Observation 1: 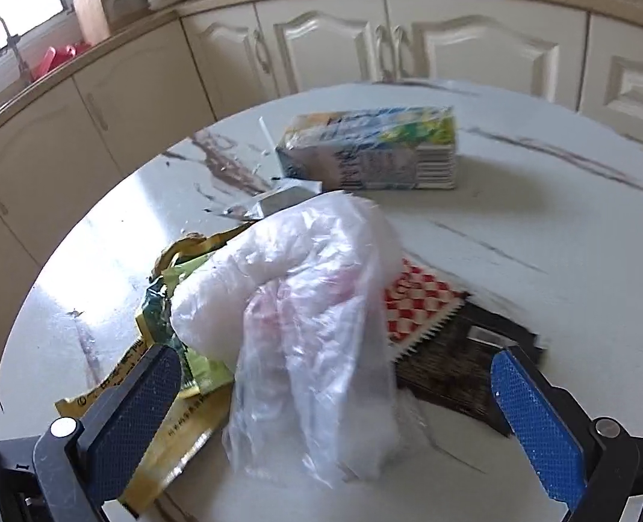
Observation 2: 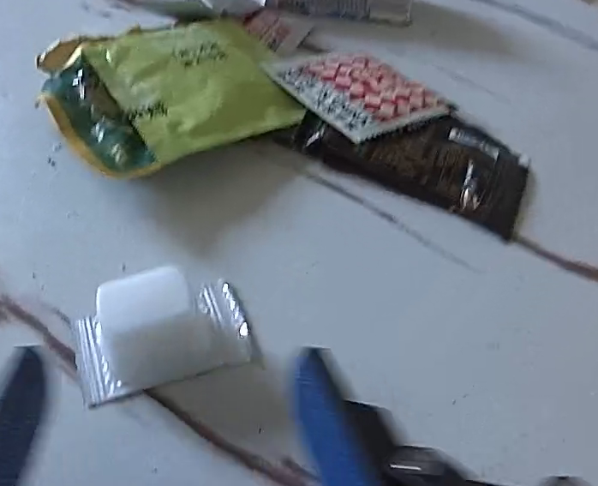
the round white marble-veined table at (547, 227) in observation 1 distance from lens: 19.5 cm
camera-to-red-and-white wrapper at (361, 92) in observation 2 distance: 21.2 cm
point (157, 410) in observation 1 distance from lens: 8.6 cm
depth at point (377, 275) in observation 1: 13.5 cm
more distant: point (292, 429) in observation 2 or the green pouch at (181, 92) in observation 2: the green pouch at (181, 92) in observation 2
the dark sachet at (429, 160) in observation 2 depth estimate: 19.4 cm
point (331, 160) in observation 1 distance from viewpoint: 23.6 cm
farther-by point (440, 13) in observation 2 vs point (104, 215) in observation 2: 12.3 cm
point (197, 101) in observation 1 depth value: 122.2 cm
